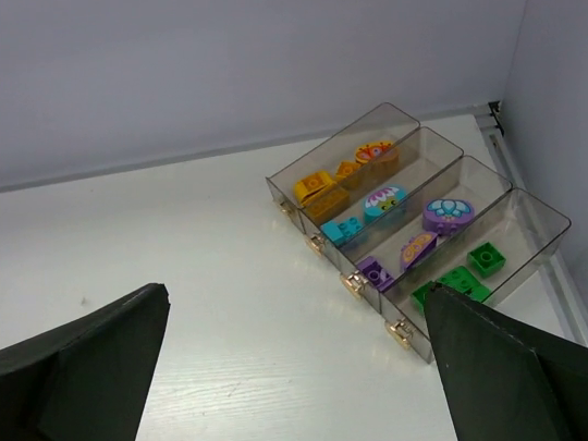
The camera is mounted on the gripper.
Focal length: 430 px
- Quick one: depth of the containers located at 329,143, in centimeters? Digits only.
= 64.1
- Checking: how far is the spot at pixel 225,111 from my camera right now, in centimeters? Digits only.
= 71.9
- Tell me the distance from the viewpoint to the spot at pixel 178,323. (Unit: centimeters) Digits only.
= 56.7
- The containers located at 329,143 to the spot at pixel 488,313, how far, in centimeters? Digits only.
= 55.0
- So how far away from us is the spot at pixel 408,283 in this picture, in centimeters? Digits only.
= 50.2
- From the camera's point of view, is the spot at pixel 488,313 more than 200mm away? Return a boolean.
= False
